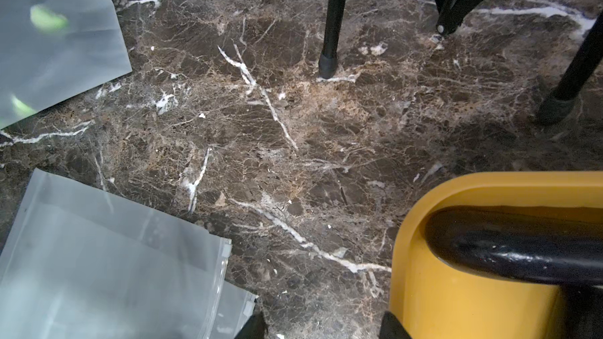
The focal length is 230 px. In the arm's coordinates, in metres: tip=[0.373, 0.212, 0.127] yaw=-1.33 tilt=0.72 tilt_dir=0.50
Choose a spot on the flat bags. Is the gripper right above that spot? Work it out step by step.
Flat bags: pixel (104, 267)
Spot straight below the gripper: (346, 286)
Error right in the image ≈ -0.278 m
Error up in the image ≈ 0.010 m
Image right, in the arm's axes = (cos(yaw), sin(yaw)) = (cos(-1.33), sin(-1.33)) = (0.238, -0.971)
Image up, in the arm's axes = (-sin(yaw), cos(yaw)) = (0.971, 0.238)
Move = error right · image right + error up · image up = -0.278 · (0.238, -0.971) + 0.010 · (0.971, 0.238) = (-0.056, 0.272) m
Goal = tip + move = (0.373, 0.212) + (-0.056, 0.272) = (0.317, 0.484) m
Length of the move = √((-0.056)² + 0.272²) = 0.278 m
Lined up (within 0.02 m)? 0.278 ≥ 0.02, so no
